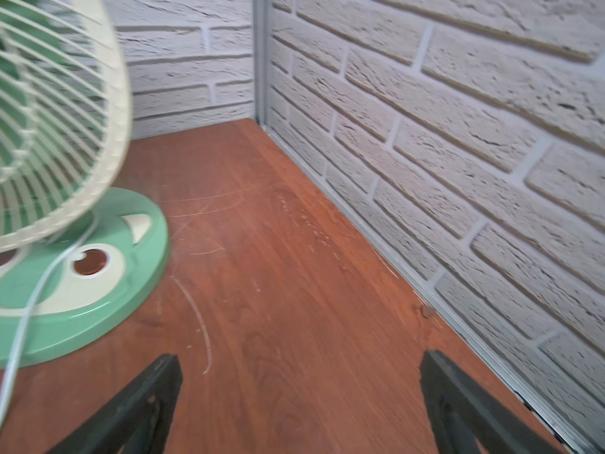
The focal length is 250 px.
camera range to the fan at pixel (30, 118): 20.5 centimeters.
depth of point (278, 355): 26.7 centimeters.
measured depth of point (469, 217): 30.0 centimeters.
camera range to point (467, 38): 24.6 centimeters.
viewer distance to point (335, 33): 38.6 centimeters.
